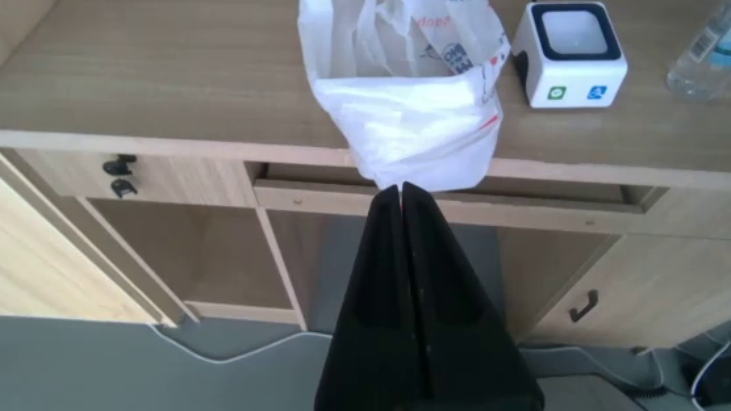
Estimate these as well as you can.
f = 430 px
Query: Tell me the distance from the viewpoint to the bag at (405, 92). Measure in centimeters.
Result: The bag at (405, 92) has a depth from the camera of 36.1 cm.
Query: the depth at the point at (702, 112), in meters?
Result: The depth of the point at (702, 112) is 0.492 m.
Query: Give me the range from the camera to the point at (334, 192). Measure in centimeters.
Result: The estimated depth of the point at (334, 192) from the camera is 52.0 cm.
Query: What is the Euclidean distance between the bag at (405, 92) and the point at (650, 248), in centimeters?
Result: Going straight from the bag at (405, 92) to the point at (650, 248) covers 43.7 cm.
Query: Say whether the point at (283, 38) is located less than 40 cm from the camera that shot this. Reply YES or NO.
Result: NO
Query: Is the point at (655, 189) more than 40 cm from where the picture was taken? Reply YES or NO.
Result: YES
